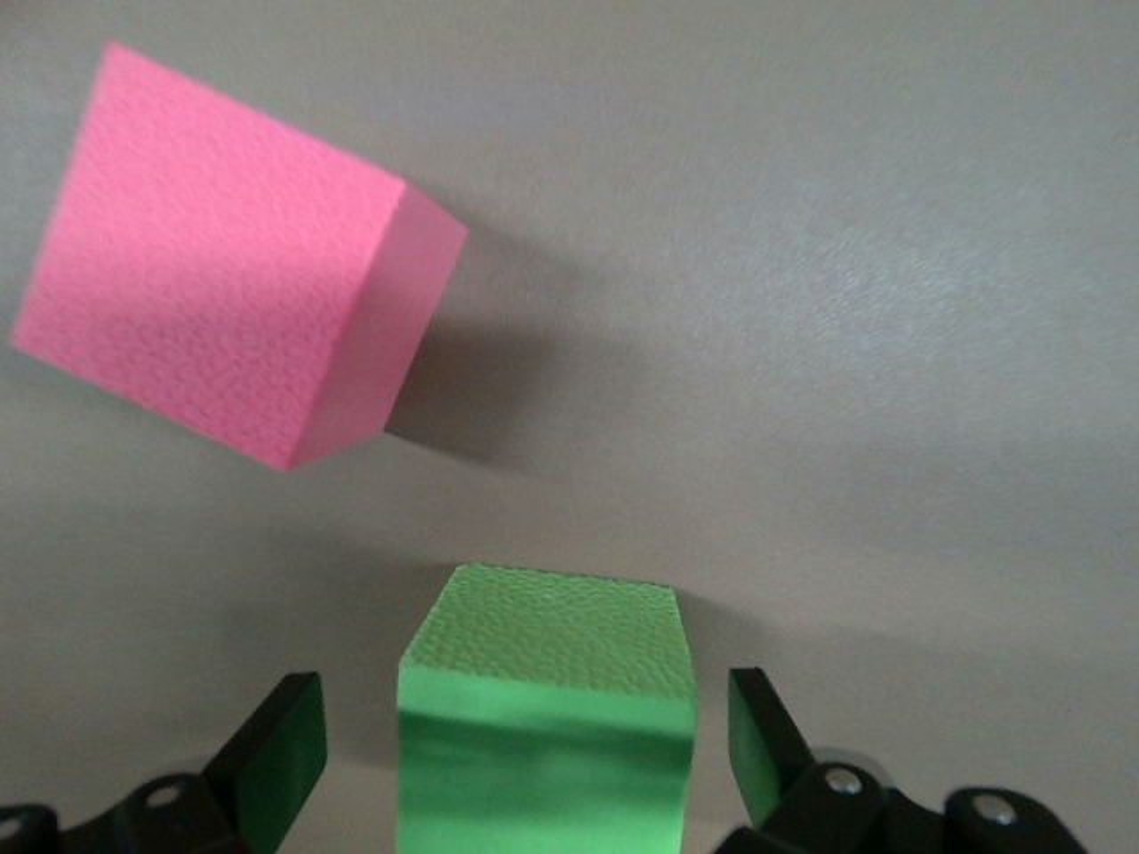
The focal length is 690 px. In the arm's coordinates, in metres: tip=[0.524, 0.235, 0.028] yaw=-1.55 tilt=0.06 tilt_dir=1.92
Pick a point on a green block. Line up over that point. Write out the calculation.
Green block: at (543, 714)
Where the gripper would land: (528, 680)
Gap right in the image ≈ 0.007 m
Gap up in the image ≈ 0.010 m (as if seen from straight overhead; perspective puts the point's pixel below the landing spot)
Image right, in the arm's axes = (cos(yaw), sin(yaw)) = (cos(-1.55), sin(-1.55)) = (0.021, -1.000)
Image up, in the arm's axes = (-sin(yaw), cos(yaw)) = (1.000, 0.021)
Move = gap right * image right + gap up * image up = 0.007 * (0.021, -1.000) + 0.010 * (1.000, 0.021) = (0.010, -0.007) m
New position = tip + move = (0.524, 0.235) + (0.010, -0.007) = (0.534, 0.228) m
Length of the move = sqrt(0.010^2 + (-0.007)^2) = 0.012 m
Lined up before the move (within 0.02 m)? 0.012 < 0.02, so yes
